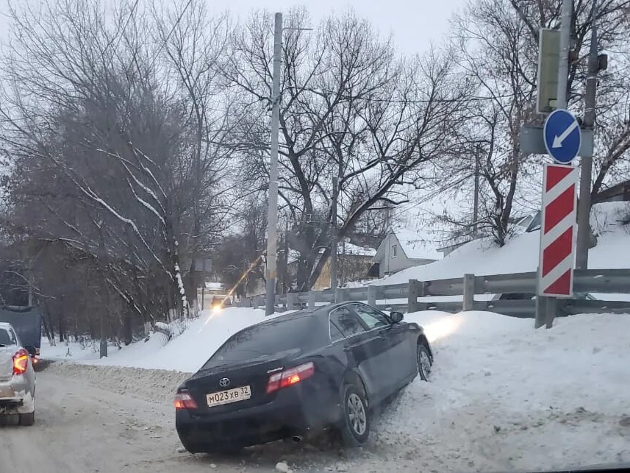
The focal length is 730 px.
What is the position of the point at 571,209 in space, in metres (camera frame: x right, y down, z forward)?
(3.37, -0.36, 9.70)

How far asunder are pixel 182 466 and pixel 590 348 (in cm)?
464

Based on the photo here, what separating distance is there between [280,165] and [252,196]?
136 inches

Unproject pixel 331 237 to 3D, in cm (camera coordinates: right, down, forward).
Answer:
(77, 7, 3501)

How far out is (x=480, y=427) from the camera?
7.09 metres

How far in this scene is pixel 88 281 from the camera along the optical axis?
112 feet

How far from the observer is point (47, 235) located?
29.1m

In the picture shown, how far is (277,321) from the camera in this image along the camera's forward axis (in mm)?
8365

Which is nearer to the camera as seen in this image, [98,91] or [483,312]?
[483,312]

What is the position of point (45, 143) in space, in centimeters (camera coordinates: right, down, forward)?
(-967, -333, 2595)

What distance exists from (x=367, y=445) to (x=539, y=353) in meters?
2.58

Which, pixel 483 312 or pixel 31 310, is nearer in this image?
pixel 483 312

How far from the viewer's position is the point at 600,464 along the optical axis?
16.5 feet

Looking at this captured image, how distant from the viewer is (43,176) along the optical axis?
2628 cm

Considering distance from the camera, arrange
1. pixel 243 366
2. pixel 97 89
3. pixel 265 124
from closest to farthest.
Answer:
pixel 243 366
pixel 97 89
pixel 265 124

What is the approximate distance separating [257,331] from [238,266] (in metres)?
38.1

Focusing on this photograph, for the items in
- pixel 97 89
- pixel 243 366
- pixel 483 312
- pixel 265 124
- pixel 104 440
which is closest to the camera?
pixel 243 366

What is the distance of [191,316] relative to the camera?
26.6 metres

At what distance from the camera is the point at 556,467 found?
586 cm

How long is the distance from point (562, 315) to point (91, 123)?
19694 millimetres

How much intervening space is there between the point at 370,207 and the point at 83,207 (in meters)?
13.2

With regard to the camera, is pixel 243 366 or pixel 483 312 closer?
pixel 243 366

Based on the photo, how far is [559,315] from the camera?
10.00 metres
